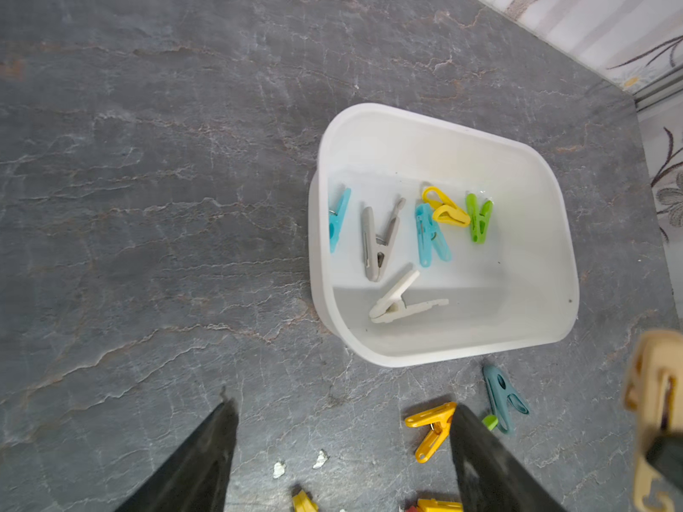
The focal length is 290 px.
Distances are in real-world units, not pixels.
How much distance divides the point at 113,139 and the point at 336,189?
0.16m

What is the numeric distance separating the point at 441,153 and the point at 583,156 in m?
0.33

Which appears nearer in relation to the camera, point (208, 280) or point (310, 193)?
point (208, 280)

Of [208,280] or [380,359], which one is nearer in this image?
[380,359]

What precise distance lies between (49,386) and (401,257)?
24.7 cm

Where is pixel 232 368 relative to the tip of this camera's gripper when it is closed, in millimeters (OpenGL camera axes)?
(-73, -21, -97)

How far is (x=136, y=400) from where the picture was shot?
0.17 meters

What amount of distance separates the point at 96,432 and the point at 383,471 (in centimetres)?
19.1

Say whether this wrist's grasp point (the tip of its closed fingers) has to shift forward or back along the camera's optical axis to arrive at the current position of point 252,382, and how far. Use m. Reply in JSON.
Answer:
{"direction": "forward", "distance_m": 0.100}

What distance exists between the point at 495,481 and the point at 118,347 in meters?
0.20

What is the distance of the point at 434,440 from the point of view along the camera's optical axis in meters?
0.24

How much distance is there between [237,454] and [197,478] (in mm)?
130

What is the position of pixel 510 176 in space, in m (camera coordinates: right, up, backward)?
(0.167, 0.074, -0.284)

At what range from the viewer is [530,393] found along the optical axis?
0.30 metres

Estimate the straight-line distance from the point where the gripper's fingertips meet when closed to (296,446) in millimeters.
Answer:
132

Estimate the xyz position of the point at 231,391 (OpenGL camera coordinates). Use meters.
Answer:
(-0.073, -0.084, -0.190)

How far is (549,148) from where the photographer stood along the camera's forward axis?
394 millimetres

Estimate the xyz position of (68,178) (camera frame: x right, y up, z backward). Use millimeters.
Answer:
(-166, 44, -173)

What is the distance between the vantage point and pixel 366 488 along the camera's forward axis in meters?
0.21

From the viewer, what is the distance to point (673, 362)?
0.361 ft

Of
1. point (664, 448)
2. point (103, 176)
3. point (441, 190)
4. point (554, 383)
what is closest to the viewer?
point (664, 448)

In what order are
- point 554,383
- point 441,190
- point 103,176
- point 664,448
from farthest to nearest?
point 554,383 > point 441,190 > point 103,176 > point 664,448

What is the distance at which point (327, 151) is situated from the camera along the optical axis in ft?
0.57

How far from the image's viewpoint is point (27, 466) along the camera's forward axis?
0.15 metres

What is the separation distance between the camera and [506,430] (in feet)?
0.88

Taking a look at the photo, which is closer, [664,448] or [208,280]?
[664,448]

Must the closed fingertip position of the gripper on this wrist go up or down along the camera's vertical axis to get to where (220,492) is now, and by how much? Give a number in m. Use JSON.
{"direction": "down", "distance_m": 0.018}
